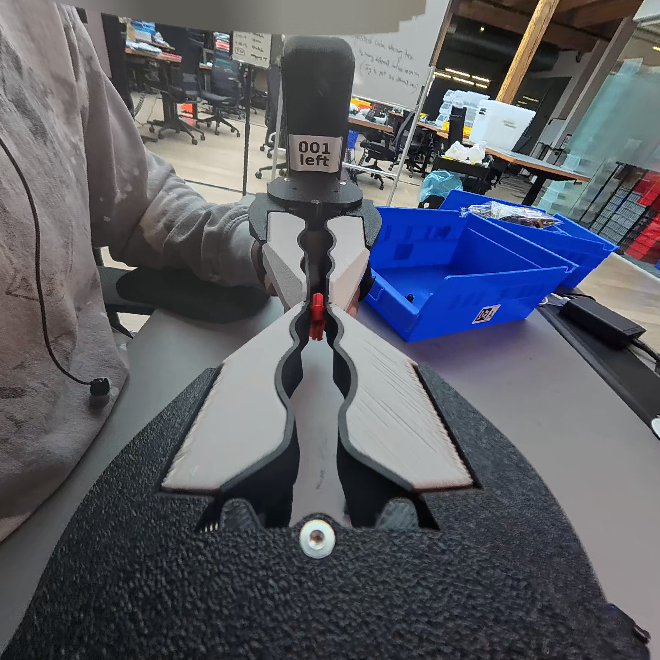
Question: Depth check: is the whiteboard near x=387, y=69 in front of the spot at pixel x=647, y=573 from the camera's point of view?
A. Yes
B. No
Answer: B

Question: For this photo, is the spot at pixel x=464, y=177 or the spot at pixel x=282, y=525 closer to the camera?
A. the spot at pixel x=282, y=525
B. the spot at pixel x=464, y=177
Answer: A

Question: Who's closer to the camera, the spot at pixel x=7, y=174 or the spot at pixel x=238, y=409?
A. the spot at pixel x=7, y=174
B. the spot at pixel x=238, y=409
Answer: B

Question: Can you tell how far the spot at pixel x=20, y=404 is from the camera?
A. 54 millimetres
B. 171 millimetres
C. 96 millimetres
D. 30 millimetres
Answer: B

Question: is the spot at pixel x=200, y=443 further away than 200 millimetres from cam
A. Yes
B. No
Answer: B

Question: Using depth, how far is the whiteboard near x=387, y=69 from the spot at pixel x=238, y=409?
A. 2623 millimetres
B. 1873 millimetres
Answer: A

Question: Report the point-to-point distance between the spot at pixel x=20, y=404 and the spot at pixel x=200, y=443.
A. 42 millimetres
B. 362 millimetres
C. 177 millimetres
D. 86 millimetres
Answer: C

